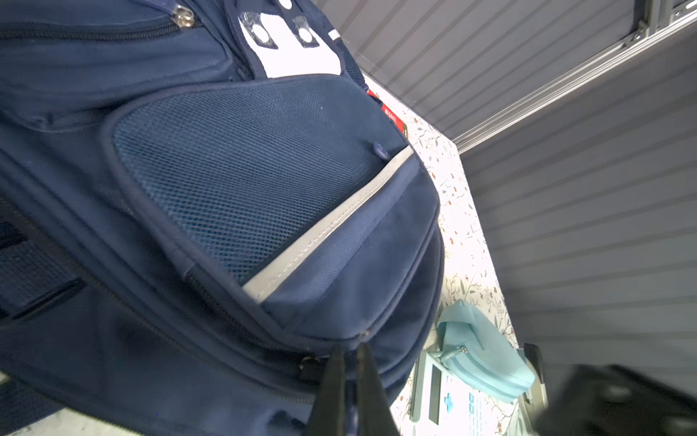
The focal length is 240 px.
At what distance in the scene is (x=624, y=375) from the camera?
13.0 centimetres

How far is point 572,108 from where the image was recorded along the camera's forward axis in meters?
0.623

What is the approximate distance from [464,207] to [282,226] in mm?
635

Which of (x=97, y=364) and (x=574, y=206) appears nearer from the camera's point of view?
(x=97, y=364)

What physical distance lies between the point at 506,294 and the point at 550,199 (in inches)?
10.26

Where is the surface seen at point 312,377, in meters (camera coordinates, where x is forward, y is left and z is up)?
(0.094, 0.014, -0.057)

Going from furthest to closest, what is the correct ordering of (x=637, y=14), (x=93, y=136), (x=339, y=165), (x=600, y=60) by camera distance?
(x=600, y=60), (x=637, y=14), (x=339, y=165), (x=93, y=136)

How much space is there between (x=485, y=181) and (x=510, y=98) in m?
0.223

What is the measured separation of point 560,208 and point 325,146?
70.3cm

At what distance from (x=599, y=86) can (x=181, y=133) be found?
0.873 m

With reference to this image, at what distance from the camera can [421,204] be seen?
0.192 metres

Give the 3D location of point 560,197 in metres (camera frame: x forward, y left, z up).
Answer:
(0.616, -0.536, 0.048)

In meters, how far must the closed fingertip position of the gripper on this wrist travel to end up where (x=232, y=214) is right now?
0.074

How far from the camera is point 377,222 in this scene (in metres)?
0.161

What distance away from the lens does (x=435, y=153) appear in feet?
2.084

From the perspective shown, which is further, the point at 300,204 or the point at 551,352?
the point at 551,352

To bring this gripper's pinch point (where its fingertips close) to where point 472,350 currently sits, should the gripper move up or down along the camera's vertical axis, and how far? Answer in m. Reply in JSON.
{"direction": "down", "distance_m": 0.124}

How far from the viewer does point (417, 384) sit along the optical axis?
1.029 feet

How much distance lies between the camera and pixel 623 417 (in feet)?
0.373

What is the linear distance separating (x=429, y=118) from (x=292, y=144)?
0.673m

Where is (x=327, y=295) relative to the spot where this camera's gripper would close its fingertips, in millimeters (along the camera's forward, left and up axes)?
(20, 9, 17)

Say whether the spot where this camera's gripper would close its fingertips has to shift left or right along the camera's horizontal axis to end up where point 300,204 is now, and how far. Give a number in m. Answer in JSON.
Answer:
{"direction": "left", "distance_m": 0.025}

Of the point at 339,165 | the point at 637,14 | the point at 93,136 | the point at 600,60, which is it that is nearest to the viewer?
the point at 93,136

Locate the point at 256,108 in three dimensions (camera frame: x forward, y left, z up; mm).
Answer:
(150, 56, 62)

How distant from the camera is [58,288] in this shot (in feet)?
0.366

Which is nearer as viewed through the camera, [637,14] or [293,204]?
[293,204]

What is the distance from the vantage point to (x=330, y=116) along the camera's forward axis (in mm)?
199
